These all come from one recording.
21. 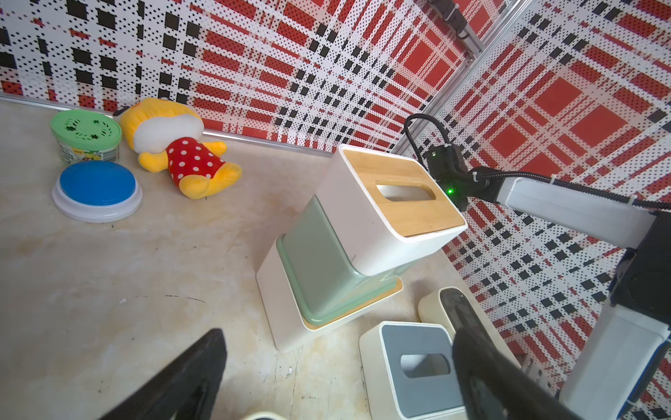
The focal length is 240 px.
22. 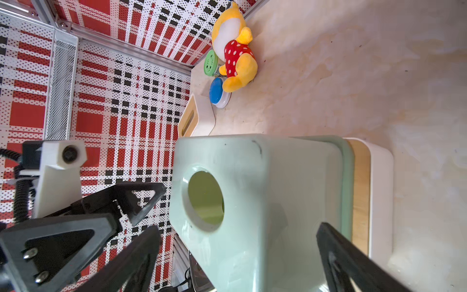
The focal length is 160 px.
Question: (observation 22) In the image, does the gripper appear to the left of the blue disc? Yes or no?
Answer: no

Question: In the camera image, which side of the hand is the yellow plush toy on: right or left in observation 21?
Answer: left

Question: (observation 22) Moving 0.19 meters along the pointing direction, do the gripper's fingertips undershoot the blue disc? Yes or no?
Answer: yes

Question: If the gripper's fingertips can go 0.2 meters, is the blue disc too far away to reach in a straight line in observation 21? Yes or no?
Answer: yes

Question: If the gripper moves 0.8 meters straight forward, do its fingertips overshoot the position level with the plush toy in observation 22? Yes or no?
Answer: yes

